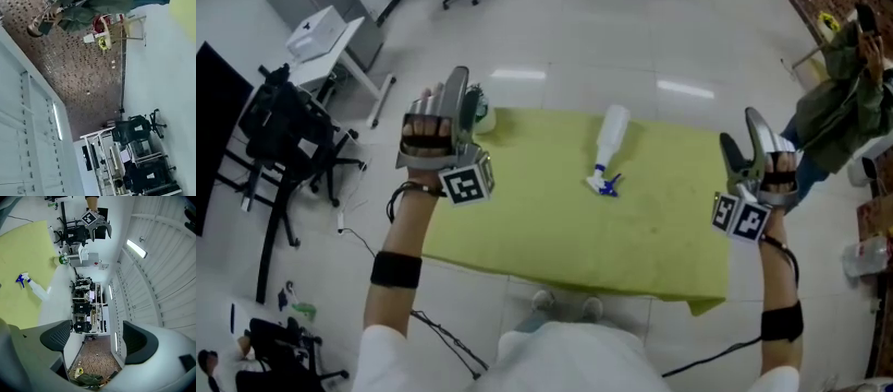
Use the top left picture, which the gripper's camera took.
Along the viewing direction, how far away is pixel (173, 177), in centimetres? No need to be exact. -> 248
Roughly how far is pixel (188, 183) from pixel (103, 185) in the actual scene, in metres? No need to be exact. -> 2.23
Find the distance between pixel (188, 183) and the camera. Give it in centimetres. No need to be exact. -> 194
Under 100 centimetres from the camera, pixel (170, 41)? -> No.
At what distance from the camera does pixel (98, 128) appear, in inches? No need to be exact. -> 303
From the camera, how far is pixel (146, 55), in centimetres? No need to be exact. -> 279
